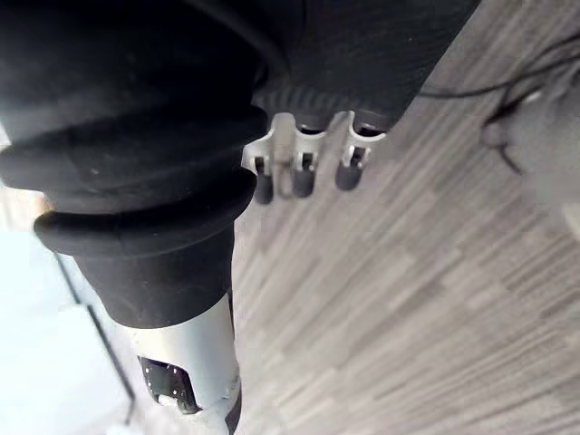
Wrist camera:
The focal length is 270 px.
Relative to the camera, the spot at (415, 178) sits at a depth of 56.5 cm.
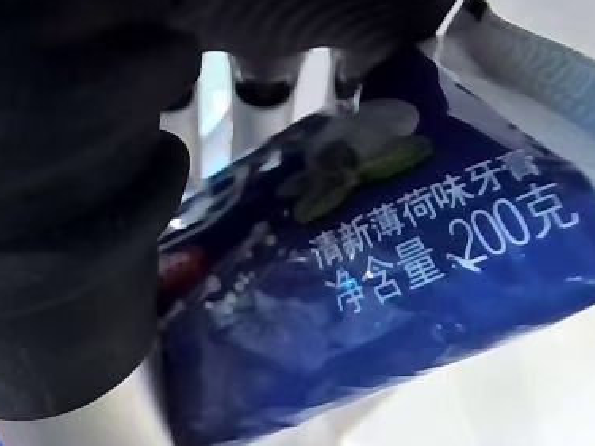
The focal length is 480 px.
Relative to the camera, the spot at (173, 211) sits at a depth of 7.0 cm.
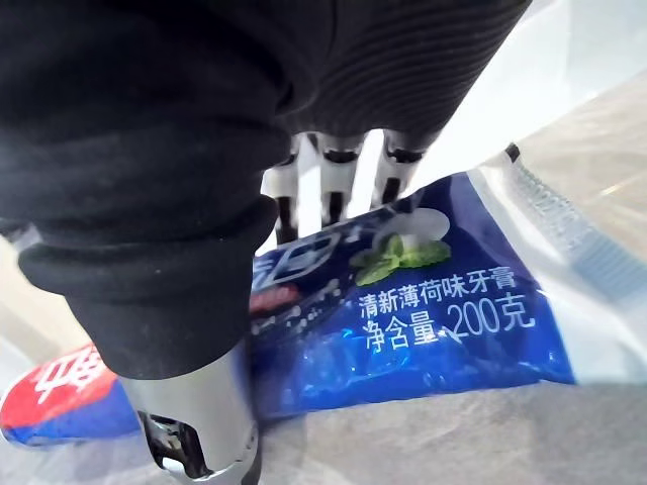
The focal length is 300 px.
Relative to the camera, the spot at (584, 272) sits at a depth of 6.6 cm.
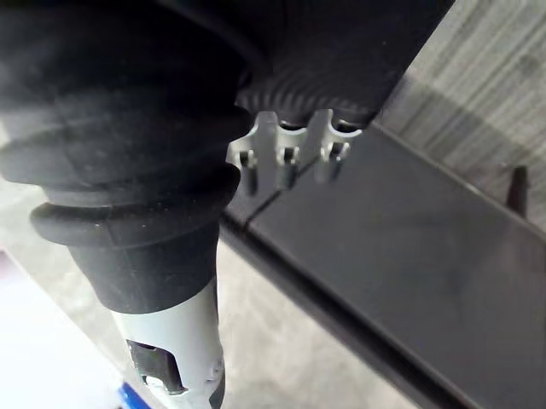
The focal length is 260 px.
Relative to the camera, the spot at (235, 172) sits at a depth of 6.7 cm.
